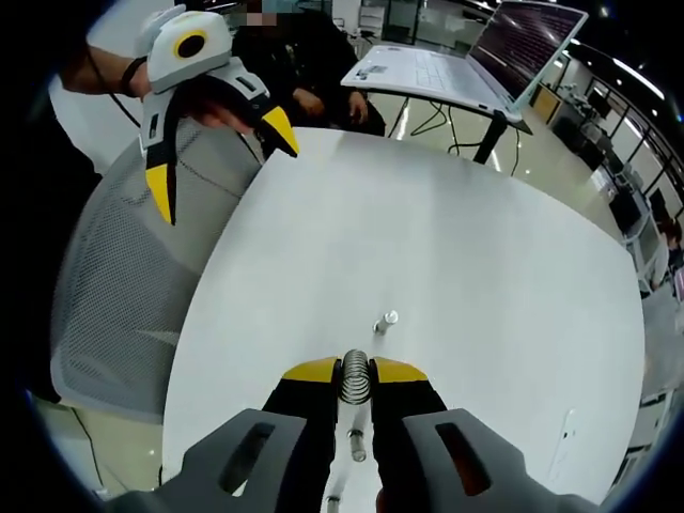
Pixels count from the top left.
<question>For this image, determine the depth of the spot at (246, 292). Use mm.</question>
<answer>Estimated at 244 mm.</answer>
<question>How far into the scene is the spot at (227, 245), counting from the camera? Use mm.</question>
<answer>That's 271 mm.</answer>
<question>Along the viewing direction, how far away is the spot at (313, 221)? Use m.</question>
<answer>Looks like 0.289 m.</answer>
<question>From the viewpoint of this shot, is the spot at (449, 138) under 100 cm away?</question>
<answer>nope</answer>
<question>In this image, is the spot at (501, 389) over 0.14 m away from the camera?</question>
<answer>yep</answer>
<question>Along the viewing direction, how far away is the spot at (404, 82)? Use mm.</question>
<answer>237 mm or so.</answer>
